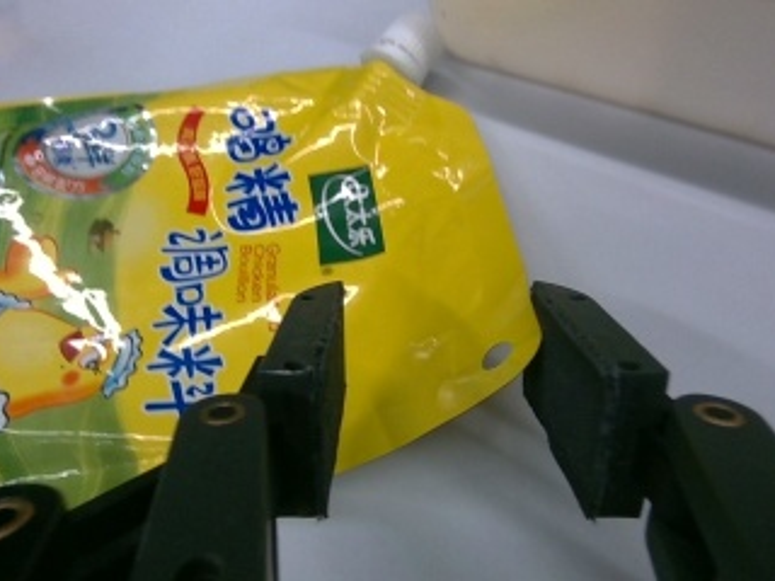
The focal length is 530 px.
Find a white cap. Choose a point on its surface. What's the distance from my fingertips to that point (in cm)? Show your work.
Where the fingertips would meet: pixel (432, 320), depth ≈ 11.2 cm
White cap: pixel (408, 44), depth ≈ 16.8 cm
Ahead = object depth - fingertip depth = 16.8 - 11.2 = 5.6 cm
Right of the fingertips ≈ -0.3 cm
Down from the fingertips ≈ -8.5 cm
Distance = √(ahead² + right² + down²) = √(5.6² + (-0.3)² + (-8.5)²) = 10.2 cm
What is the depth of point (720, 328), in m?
0.125
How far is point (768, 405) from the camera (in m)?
0.114
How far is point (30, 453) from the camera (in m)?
0.128
